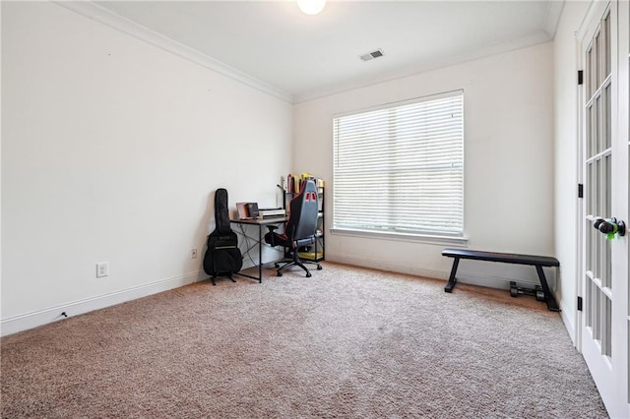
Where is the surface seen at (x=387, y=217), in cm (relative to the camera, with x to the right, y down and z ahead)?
(98, 11, 381)

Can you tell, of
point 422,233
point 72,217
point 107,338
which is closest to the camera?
point 107,338

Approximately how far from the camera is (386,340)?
75.4 inches

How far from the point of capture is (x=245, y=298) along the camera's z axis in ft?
8.95

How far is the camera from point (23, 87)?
6.70ft

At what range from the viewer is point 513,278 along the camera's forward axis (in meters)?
2.94

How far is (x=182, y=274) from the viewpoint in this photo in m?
3.12

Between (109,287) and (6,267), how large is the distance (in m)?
0.70

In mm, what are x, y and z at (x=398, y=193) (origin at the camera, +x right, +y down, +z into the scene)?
(1098, -214, 3730)

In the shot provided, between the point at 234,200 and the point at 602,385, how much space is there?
137 inches

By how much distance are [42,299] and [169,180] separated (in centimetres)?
140

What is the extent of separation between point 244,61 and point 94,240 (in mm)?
2478

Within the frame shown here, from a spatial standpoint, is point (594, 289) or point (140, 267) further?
point (140, 267)

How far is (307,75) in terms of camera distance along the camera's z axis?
149 inches

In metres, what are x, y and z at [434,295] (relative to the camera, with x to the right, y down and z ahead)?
(1.19, 0.86, 2.81)

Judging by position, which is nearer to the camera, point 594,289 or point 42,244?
point 594,289

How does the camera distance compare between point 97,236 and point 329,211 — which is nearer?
point 97,236

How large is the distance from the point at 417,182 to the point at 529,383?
2453 millimetres

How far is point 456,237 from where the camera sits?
3.28m

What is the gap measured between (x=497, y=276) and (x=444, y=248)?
1.94 feet

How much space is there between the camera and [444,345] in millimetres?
1848

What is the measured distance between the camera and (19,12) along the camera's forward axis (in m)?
2.02

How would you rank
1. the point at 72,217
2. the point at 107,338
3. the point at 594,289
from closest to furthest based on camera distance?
the point at 594,289 < the point at 107,338 < the point at 72,217
